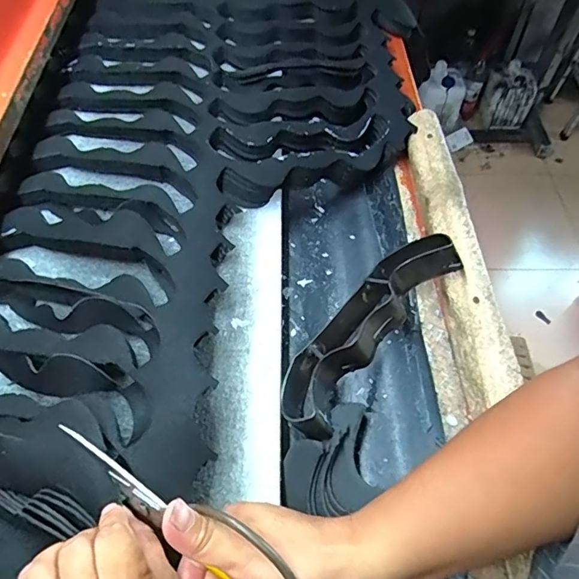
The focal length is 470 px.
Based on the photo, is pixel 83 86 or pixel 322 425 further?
pixel 83 86

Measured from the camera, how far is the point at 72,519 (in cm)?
31.5

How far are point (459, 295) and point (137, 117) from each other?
45.0cm

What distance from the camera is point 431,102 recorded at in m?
1.873

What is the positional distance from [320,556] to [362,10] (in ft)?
2.456

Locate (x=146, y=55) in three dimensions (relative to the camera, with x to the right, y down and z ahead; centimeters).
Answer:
(-20.1, -33.0, 66.5)

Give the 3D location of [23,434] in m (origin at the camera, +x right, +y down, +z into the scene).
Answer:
(-0.191, 0.104, 0.340)

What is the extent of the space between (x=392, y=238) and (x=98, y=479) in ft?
1.223

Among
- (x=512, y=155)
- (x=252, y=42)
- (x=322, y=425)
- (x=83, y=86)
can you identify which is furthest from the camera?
(x=512, y=155)

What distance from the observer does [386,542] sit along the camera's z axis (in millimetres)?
273

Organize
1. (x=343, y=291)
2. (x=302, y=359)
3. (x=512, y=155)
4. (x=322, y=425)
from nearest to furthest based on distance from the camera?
1. (x=322, y=425)
2. (x=302, y=359)
3. (x=343, y=291)
4. (x=512, y=155)

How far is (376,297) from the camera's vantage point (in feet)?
1.581

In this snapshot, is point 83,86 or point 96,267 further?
point 83,86

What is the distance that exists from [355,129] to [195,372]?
377 millimetres

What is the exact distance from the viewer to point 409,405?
1.408ft

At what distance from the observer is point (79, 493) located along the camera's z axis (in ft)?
1.065

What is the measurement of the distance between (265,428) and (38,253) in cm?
30.8

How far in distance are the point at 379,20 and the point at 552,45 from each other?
4.624 feet

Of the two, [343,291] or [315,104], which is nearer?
[343,291]

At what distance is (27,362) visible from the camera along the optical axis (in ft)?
1.315

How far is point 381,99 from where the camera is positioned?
61.6 centimetres

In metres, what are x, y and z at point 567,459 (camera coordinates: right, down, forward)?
(0.165, 0.101, 0.280)

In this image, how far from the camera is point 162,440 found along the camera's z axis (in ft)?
1.146
